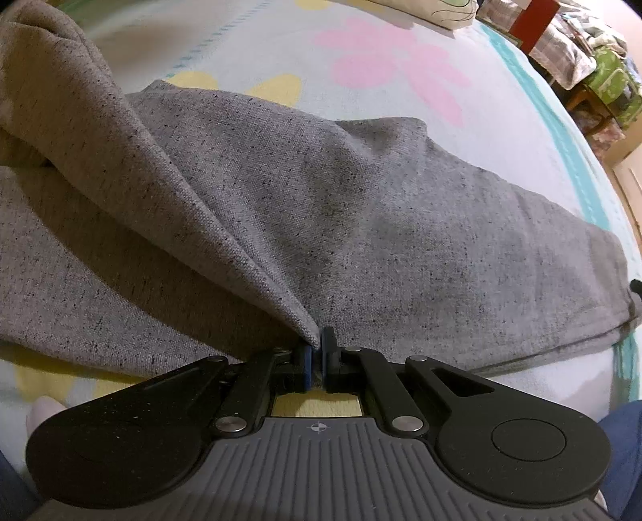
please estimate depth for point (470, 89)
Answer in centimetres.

Somewhere near 30.4 cm.

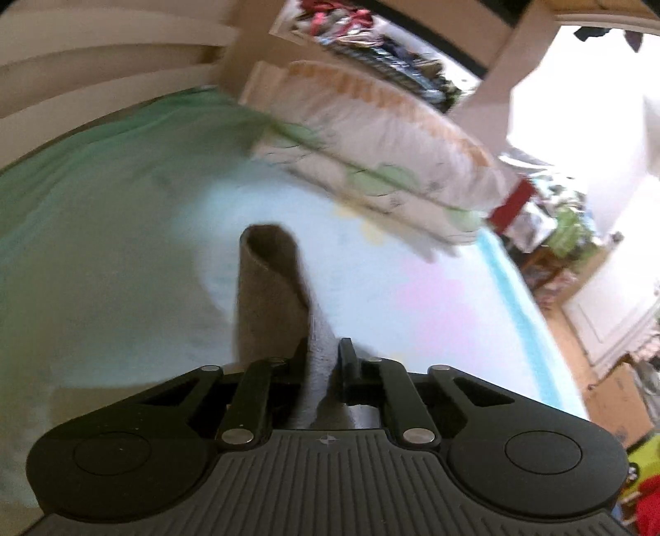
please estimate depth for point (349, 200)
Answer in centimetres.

Somewhere near 69.4 cm.

